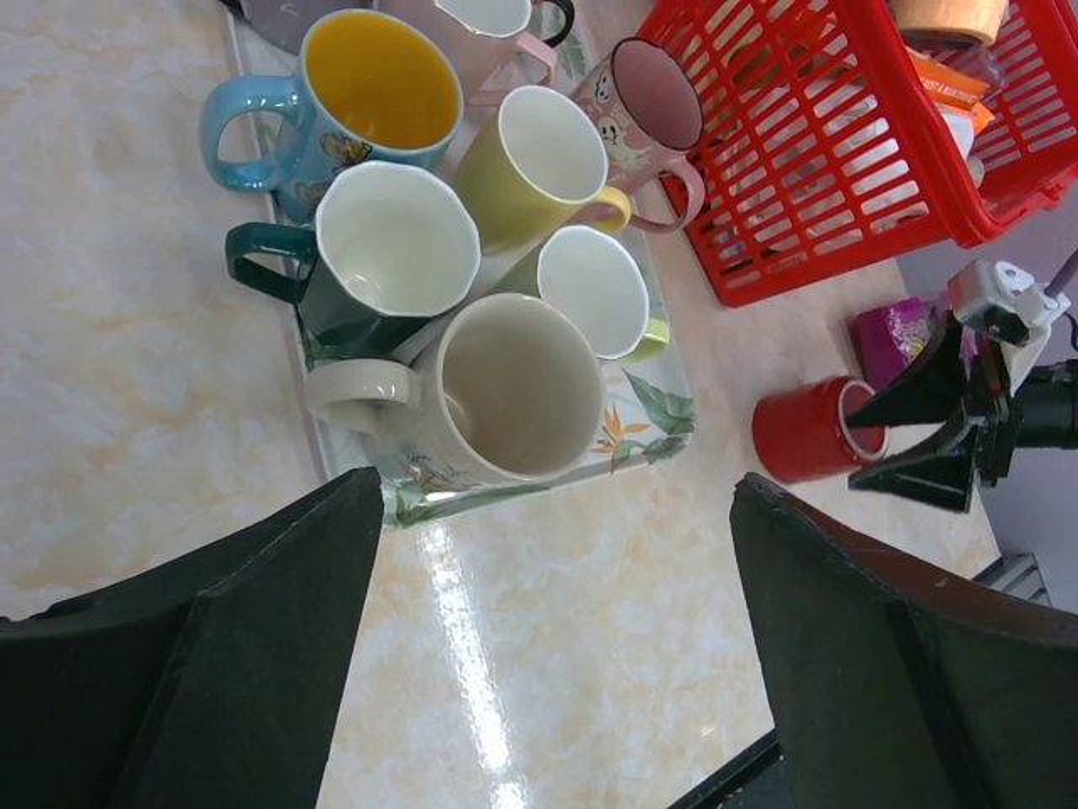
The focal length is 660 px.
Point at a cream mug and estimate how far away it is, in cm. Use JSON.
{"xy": [499, 403], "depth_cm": 39.8}
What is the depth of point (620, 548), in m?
0.496
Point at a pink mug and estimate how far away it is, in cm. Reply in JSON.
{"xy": [637, 96], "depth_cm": 44.0}
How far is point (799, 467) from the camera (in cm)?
58.3
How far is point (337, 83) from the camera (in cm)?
35.7
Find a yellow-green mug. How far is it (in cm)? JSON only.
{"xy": [533, 169], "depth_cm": 42.1}
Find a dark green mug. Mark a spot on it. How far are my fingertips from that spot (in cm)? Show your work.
Where the fingertips would meet: at (551, 490), depth ≈ 14.9 cm
Dark green mug: at (388, 260), depth ≈ 33.7 cm
Forward = object depth - fingertip depth = 33.7 - 14.9 = 18.8 cm
Right of the fingertips ≈ -8.2 cm
Down from the fingertips ≈ -9.3 cm
Total distance = √(forward² + right² + down²) = √(18.8² + (-8.2)² + (-9.3)²) = 22.5 cm
